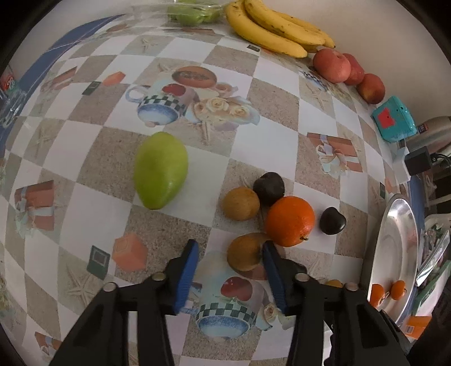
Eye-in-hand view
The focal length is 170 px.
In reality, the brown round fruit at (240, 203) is 27 millimeters wide.
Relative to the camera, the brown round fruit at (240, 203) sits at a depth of 120 millimeters.
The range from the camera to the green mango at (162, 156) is 100 millimeters.
